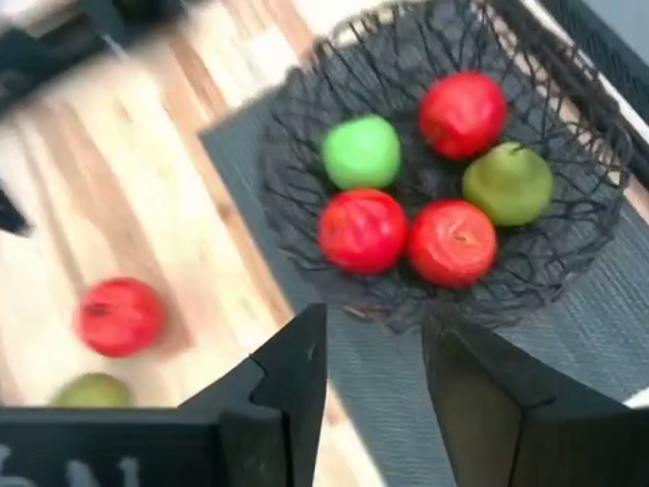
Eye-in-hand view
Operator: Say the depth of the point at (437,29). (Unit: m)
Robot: 0.499 meters
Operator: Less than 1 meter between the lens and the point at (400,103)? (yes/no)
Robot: yes
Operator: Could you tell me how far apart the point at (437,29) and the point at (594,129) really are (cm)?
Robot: 20.4 centimeters
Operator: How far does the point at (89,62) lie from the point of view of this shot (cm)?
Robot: 60.1 centimeters
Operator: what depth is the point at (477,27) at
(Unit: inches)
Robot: 19.9 inches
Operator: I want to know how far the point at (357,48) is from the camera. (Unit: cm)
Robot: 48.4 centimeters
